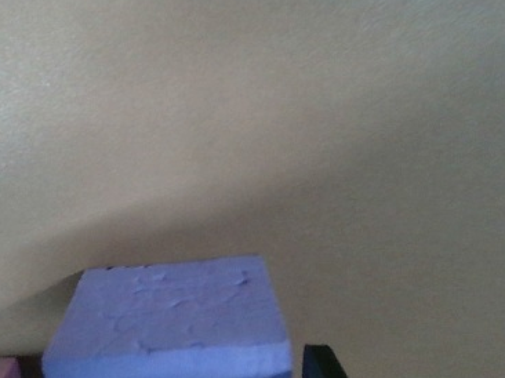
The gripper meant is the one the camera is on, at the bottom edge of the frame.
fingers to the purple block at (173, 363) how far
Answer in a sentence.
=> The straight-line distance between the gripper tips and the purple block at (173, 363) is 0.04 m.
